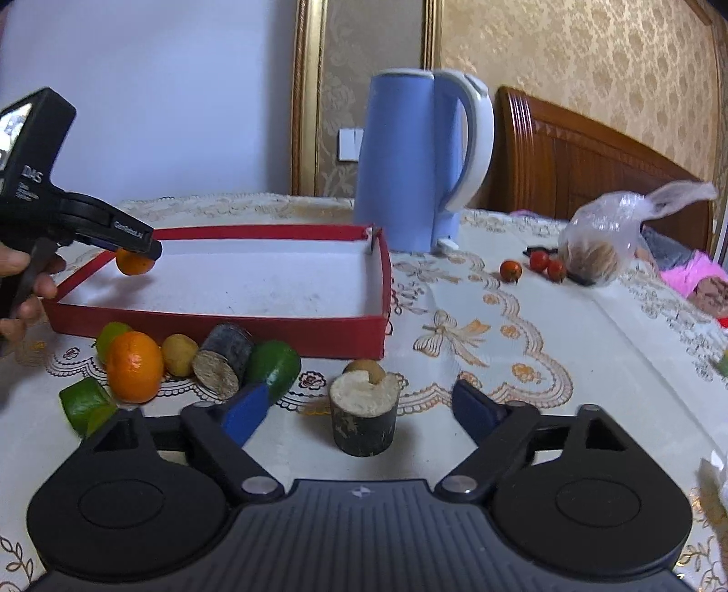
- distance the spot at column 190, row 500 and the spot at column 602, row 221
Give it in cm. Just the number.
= 42.8
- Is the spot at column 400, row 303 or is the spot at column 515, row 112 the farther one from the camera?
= spot at column 515, row 112
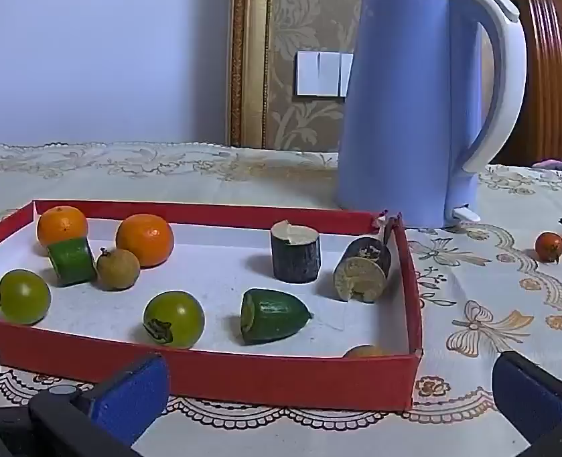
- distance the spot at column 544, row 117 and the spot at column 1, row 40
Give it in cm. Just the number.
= 120.8
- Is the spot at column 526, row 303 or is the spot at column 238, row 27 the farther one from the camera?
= spot at column 238, row 27
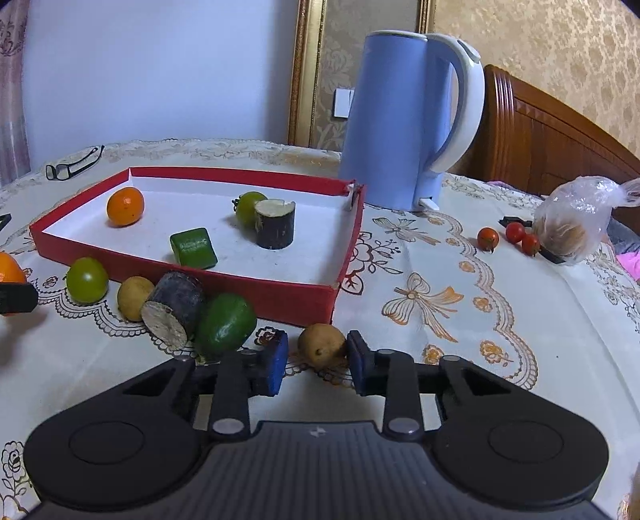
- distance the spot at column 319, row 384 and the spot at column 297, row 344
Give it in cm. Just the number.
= 3.0
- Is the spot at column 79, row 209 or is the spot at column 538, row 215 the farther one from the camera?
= spot at column 538, row 215
